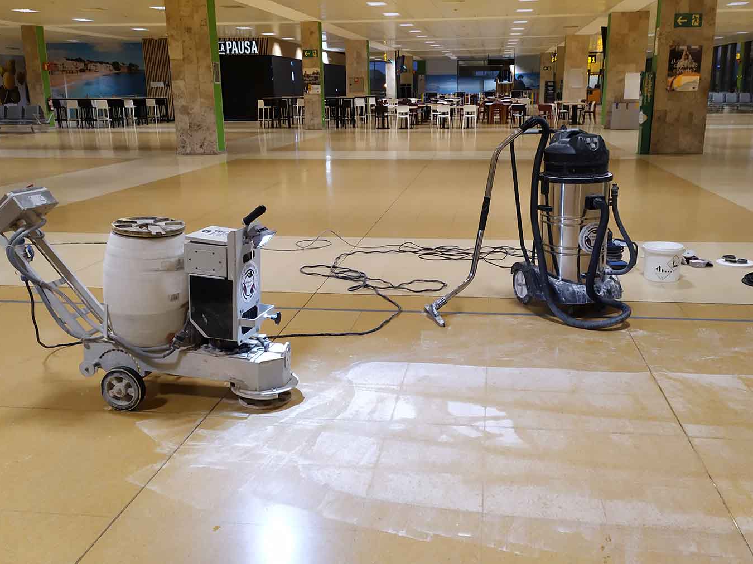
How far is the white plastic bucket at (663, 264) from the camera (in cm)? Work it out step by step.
Edges: (641, 249), (685, 249)
Physical span ~ 27.8 cm
Span in the image = 685 - 641 = 44 px
Focal length ~ 720 px
Depth = focal length * physical span / span in the image = 720 * 27.8 / 44 = 454.9 cm
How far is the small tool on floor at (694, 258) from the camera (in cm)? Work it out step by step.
Edges: (682, 256), (713, 264)
Physical span ~ 22.3 cm
Span in the image = sqrt((713 - 682)**2 + (264 - 256)**2) = 32 px
Depth = focal length * physical span / span in the image = 720 * 22.3 / 32 = 501.8 cm
